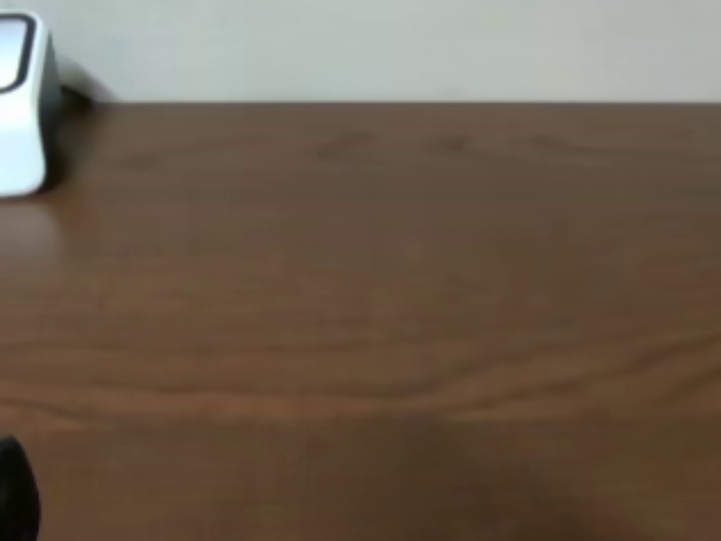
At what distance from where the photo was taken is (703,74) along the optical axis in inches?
23.46

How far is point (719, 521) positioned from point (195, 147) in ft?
1.340

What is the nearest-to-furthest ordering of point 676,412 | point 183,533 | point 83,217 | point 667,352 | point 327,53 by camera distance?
1. point 183,533
2. point 676,412
3. point 667,352
4. point 83,217
5. point 327,53

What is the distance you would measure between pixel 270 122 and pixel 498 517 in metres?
0.377

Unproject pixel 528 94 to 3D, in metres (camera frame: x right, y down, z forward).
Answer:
(0.140, -0.147, 0.604)

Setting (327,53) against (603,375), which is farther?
(327,53)

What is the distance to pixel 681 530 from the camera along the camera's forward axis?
0.284 metres

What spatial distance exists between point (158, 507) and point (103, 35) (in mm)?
410

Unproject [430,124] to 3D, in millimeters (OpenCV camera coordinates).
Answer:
(56, -116, 577)

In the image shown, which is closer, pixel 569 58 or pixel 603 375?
pixel 603 375

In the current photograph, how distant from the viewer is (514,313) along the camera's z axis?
389 mm

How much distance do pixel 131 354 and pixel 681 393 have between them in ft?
0.848

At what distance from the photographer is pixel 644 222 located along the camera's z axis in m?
0.463

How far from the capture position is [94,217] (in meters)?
0.461

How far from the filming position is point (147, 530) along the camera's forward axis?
283 mm

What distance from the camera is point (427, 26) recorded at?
0.570 metres

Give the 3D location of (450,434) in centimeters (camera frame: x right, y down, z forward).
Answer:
(3.9, 7.0, 32.1)

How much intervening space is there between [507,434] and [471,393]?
1.09 inches

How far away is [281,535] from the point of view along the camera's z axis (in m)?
0.282

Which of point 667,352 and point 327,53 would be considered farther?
point 327,53

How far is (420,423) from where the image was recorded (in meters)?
0.326

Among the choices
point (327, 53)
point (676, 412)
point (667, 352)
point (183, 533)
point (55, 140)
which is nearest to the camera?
point (183, 533)

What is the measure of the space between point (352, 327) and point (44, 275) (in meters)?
0.174
